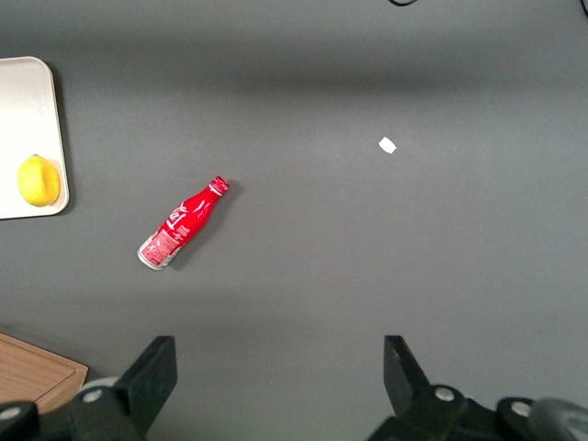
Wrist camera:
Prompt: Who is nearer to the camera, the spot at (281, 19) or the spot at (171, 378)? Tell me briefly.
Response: Should be the spot at (171, 378).

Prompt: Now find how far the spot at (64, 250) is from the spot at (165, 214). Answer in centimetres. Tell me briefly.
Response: ~17.4 cm

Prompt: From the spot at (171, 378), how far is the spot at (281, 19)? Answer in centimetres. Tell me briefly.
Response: They're about 55.1 cm apart.

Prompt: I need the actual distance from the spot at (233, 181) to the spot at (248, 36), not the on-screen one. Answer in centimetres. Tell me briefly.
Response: It comes to 22.1 cm.

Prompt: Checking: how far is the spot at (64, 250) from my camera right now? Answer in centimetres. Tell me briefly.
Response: Depth: 59.2 cm.

